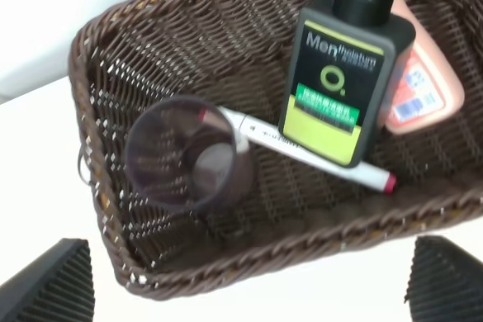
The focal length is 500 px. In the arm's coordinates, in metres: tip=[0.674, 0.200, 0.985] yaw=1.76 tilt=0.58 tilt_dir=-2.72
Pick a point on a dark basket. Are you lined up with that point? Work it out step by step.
Dark basket: at (210, 36)
Going straight down, the gripper lands at: (290, 226)
Error right in the picture ≈ -0.058 m
Error up in the picture ≈ 0.138 m
Picture right, in the arm's axes = (cos(yaw), sin(yaw)) = (cos(1.76), sin(1.76)) = (-0.188, 0.982)
Picture up, in the arm's axes = (-sin(yaw), cos(yaw)) = (-0.982, -0.188)
Move = error right × picture right + error up × picture up = -0.058 × (-0.188, 0.982) + 0.138 × (-0.982, -0.188) = (-0.125, -0.083) m
Target = tip + move = (0.674, 0.200) + (-0.125, -0.083) = (0.549, 0.117) m
Length of the move = √((-0.125)² + (-0.083)²) = 0.150 m
Lined up (within 0.02 m)? 0.150 ≥ 0.02, so no
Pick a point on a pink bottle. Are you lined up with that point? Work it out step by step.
Pink bottle: at (429, 92)
Going straight down, the gripper lands at: (290, 226)
Error right in the picture ≈ 0.089 m
Error up in the picture ≈ 0.082 m
Picture right, in the arm's axes = (cos(yaw), sin(yaw)) = (cos(1.76), sin(1.76)) = (-0.188, 0.982)
Picture up, in the arm's axes = (-sin(yaw), cos(yaw)) = (-0.982, -0.188)
Move = error right × picture right + error up × picture up = 0.089 × (-0.188, 0.982) + 0.082 × (-0.982, -0.188) = (-0.097, 0.072) m
Target = tip + move = (0.674, 0.200) + (-0.097, 0.072) = (0.577, 0.272) m
Length of the move = √((-0.097)² + 0.072²) = 0.121 m
Lined up (within 0.02 m)? 0.121 ≥ 0.02, so no
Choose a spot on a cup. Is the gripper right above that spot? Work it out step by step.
Cup: at (189, 163)
Going straight down, the gripper lands at: (290, 226)
Error right in the picture ≈ -0.082 m
Error up in the picture ≈ 0.048 m
Picture right, in the arm's axes = (cos(yaw), sin(yaw)) = (cos(1.76), sin(1.76)) = (-0.188, 0.982)
Picture up, in the arm's axes = (-sin(yaw), cos(yaw)) = (-0.982, -0.188)
Move = error right × picture right + error up × picture up = -0.082 × (-0.188, 0.982) + 0.048 × (-0.982, -0.188) = (-0.032, -0.090) m
Target = tip + move = (0.674, 0.200) + (-0.032, -0.090) = (0.642, 0.110) m
Length of the move = √((-0.032)² + (-0.090)²) = 0.096 m
Lined up (within 0.02 m)? 0.096 ≥ 0.02, so no
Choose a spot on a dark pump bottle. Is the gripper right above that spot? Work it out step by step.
Dark pump bottle: at (352, 45)
Going straight down, the gripper lands at: (290, 226)
Error right in the picture ≈ 0.040 m
Error up in the picture ≈ 0.103 m
Picture right, in the arm's axes = (cos(yaw), sin(yaw)) = (cos(1.76), sin(1.76)) = (-0.188, 0.982)
Picture up, in the arm's axes = (-sin(yaw), cos(yaw)) = (-0.982, -0.188)
Move = error right × picture right + error up × picture up = 0.040 × (-0.188, 0.982) + 0.103 × (-0.982, -0.188) = (-0.109, 0.020) m
Target = tip + move = (0.674, 0.200) + (-0.109, 0.020) = (0.565, 0.220) m
Length of the move = √((-0.109)² + 0.020²) = 0.111 m
Lined up (within 0.02 m)? 0.111 ≥ 0.02, so no
